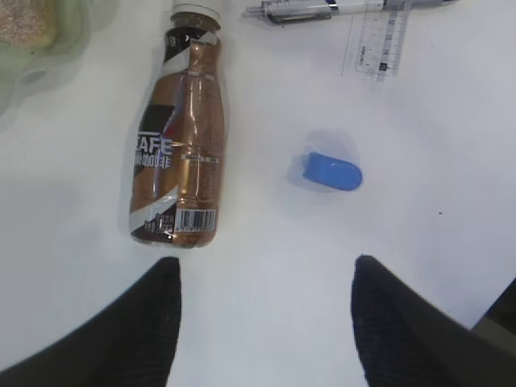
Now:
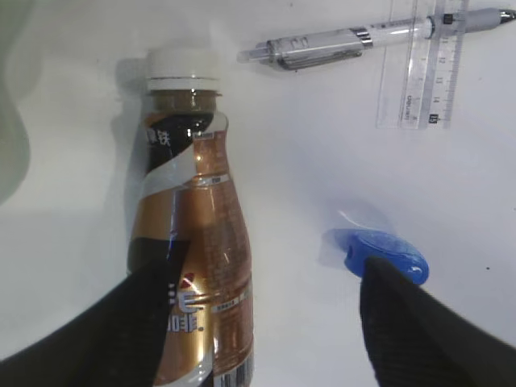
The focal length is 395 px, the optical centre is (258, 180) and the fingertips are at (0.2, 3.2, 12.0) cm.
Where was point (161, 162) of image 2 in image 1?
[170, 57]
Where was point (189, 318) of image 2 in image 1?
[166, 158]
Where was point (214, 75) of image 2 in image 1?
[216, 10]
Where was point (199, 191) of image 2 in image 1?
[190, 77]
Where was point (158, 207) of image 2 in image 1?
[163, 85]
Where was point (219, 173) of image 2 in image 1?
[206, 72]
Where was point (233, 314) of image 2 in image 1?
[198, 167]
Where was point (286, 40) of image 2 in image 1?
[274, 2]
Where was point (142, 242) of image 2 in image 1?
[149, 107]
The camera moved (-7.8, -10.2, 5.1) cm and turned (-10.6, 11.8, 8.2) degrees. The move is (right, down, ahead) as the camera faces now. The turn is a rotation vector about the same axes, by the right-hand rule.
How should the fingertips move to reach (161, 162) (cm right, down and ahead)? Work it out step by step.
Same point in image 1: (170, 57)
Lens distortion: small
Corrected for the turn = (170, 57) rotated by (10.6, -11.8, -8.2) degrees = (42, -20)
Disparity in y = -20 - 162 = -182 px
Pixels from centre = -20 - 180 = -200 px
Depth = (focal length * move down - pixels from centre * move ahead) / disparity = (395 * (-10.2) - (-200) * 5.1) / (-182) = (-4029 - (-1020)) / (-182) = -3009 / (-182) = 16.5 cm
Right of the camera = (x - centre x) * depth / focal length = (161 - 258) * 16.5 / 395 = -4.1 cm
Down from the camera = (y - centre y) * depth / focal length = (162 - 180) * 16.5 / 395 = -0.8 cm
Offset = (right, down, depth) - fingertips = (-4.1, -0.8, 16.5) - (0.2, 3.2, 12.0) = (-4.3, -4.0, 4.5) cm
If I closed now, would that point be between the fingertips? no
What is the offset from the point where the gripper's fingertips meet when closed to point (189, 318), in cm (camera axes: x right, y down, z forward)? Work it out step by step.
Same point in image 1: (166, 158)
Lens distortion: small
Corrected for the turn = (166, 158) rotated by (10.6, -11.8, -8.2) degrees = (63, 100)
Disparity in y = 100 - 318 = -218 px
Pixels from centre = 100 - 180 = -80 px
Depth = (focal length * move down - pixels from centre * move ahead) / disparity = (395 * (-10.2) - (-80) * 5.1) / (-218) = (-4029 - (-408)) / (-218) = -3621 / (-218) = 16.6 cm
Right of the camera = (x - centre x) * depth / focal length = (189 - 258) * 16.6 / 395 = -2.9 cm
Down from the camera = (y - centre y) * depth / focal length = (318 - 180) * 16.6 / 395 = 5.8 cm
Offset = (right, down, depth) - fingertips = (-2.9, 5.8, 16.6) - (0.2, 3.2, 12.0) = (-3.1, 2.6, 4.6) cm
If I closed now, would that point be between the fingertips? no
